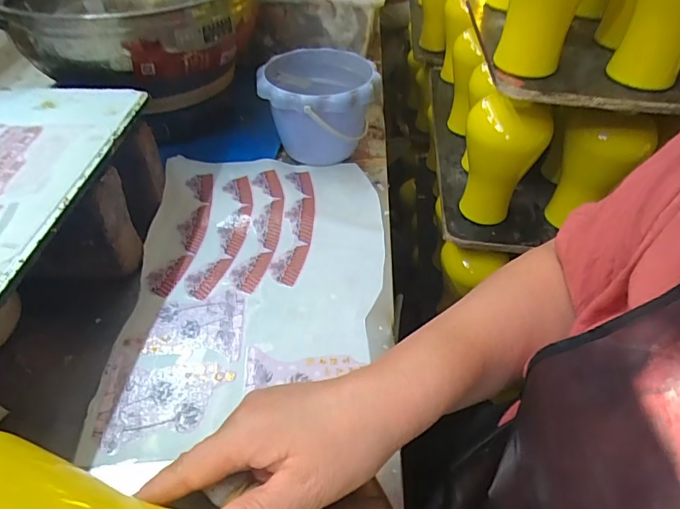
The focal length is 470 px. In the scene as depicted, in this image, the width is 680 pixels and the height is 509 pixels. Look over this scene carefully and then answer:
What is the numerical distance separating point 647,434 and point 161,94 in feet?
1.951

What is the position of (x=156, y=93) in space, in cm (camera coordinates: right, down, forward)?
(-22.8, -20.0, 57.7)

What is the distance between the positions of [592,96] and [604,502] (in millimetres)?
409

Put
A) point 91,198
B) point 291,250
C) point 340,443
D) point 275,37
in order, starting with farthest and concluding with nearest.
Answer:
point 275,37 → point 291,250 → point 91,198 → point 340,443

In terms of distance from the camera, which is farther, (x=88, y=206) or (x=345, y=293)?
(x=345, y=293)

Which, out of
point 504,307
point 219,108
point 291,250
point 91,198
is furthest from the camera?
point 219,108

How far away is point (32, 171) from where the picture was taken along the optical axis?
0.401 metres

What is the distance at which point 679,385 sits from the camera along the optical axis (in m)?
0.178

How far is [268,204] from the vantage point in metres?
0.574

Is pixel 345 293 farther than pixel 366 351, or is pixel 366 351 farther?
pixel 345 293

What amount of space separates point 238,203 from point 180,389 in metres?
0.255

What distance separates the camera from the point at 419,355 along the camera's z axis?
27.8cm

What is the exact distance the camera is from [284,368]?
0.417 metres

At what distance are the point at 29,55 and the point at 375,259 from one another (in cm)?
47.0

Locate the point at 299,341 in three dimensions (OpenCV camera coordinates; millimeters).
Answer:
(-38, 82, 438)

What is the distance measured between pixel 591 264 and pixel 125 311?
1.348 feet

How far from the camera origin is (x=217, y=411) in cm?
38.7

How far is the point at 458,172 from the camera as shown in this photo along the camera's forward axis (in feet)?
2.564

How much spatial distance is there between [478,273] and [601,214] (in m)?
0.439

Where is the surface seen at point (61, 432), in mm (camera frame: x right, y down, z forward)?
(-221, 141, 370)

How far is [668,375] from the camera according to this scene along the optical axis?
0.602 ft

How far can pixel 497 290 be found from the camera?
1.105ft

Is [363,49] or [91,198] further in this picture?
[363,49]
